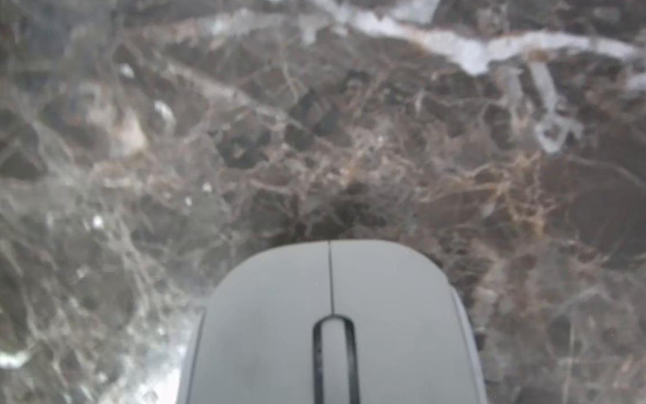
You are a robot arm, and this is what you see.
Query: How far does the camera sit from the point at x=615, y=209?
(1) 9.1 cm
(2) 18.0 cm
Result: (1)
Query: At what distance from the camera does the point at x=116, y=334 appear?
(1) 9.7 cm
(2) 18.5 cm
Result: (1)
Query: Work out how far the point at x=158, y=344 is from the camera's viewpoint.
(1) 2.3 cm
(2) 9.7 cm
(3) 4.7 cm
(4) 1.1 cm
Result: (2)
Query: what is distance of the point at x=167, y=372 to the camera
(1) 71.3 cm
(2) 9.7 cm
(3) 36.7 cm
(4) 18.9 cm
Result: (2)
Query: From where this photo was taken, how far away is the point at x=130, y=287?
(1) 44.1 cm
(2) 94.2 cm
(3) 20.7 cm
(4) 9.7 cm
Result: (4)
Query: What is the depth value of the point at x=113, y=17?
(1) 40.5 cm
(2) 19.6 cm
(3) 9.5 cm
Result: (3)
